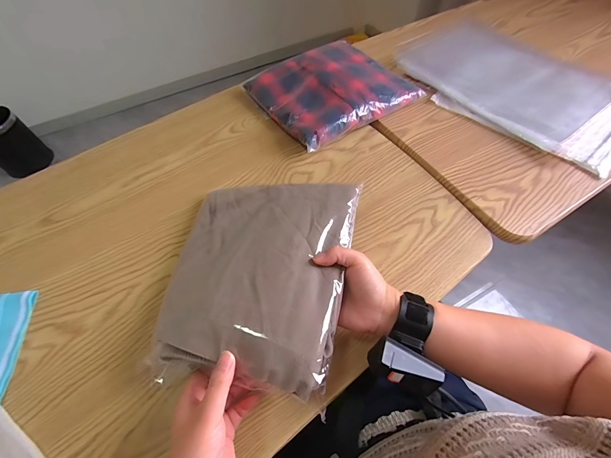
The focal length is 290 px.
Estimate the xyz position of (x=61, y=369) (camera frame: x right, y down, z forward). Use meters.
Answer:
(-0.297, 0.171, 0.353)

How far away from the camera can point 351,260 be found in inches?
12.63

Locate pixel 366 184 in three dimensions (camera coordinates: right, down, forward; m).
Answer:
(0.105, -0.076, 0.498)

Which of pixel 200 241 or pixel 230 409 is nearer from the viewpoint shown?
pixel 230 409

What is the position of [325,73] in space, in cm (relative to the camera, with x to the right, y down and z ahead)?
(4.0, -31.3, 58.0)

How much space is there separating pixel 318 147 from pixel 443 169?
22.1 cm

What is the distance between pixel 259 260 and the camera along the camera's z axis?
0.335m

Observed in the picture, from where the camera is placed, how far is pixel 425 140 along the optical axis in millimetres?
542

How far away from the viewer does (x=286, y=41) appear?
2.384m

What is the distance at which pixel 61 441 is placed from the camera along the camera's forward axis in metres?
0.318

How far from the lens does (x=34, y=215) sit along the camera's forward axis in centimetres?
47.7

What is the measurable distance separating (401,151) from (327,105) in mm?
161

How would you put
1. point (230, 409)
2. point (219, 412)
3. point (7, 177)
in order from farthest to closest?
point (7, 177)
point (230, 409)
point (219, 412)

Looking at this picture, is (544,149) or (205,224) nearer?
(205,224)

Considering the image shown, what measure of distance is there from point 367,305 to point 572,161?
471 mm

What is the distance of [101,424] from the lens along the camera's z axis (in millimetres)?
328

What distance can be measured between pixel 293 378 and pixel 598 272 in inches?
57.41

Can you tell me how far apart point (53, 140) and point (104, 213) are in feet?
6.007

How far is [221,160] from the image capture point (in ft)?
1.753

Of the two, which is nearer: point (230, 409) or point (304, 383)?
point (304, 383)

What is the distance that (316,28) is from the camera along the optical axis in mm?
2288

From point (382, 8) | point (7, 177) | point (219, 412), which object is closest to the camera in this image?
point (219, 412)

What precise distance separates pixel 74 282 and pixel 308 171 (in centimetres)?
39.1
